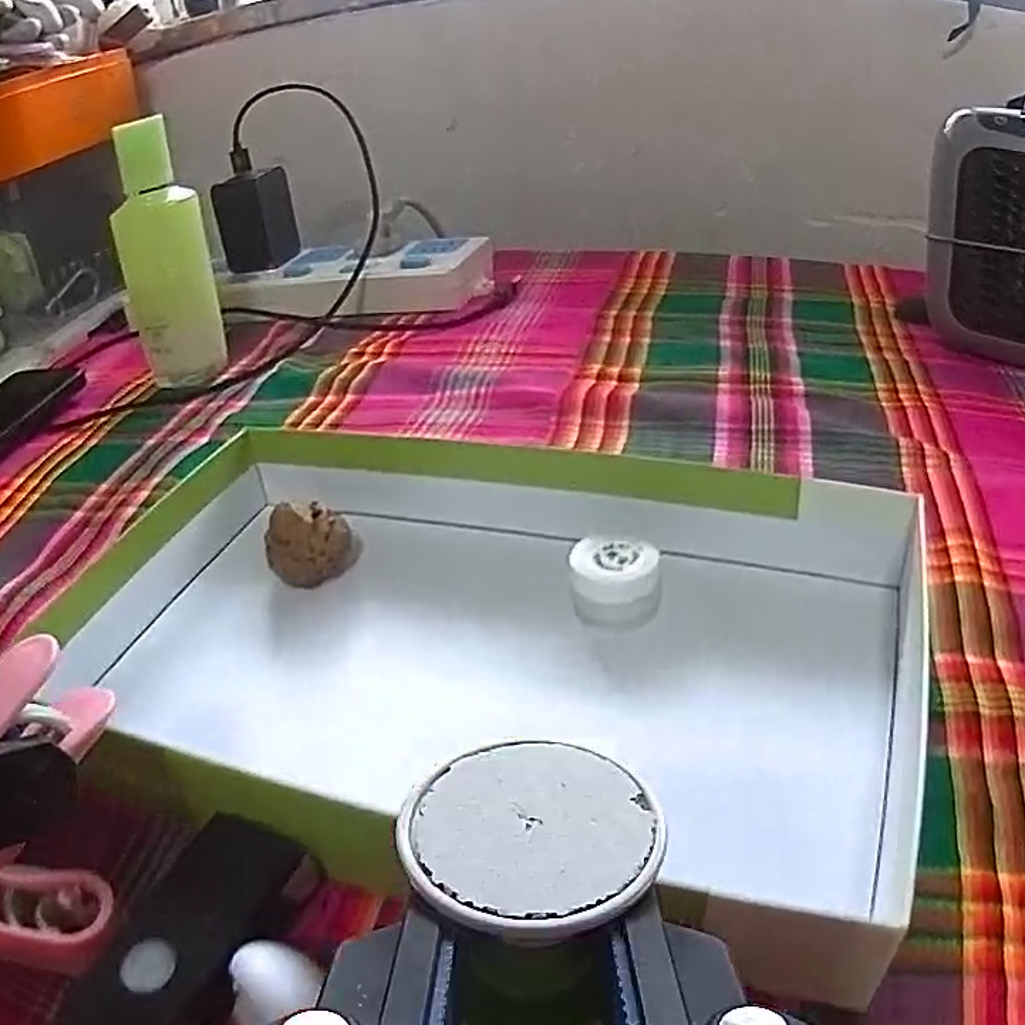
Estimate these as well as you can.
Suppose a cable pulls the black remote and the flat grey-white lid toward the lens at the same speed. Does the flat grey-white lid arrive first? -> Yes.
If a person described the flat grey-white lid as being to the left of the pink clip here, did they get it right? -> No.
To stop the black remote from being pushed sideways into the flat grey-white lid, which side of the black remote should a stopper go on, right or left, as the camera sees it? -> Right.
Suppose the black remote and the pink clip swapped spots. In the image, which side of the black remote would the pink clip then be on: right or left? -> Right.
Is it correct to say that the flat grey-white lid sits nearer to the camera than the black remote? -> Yes.
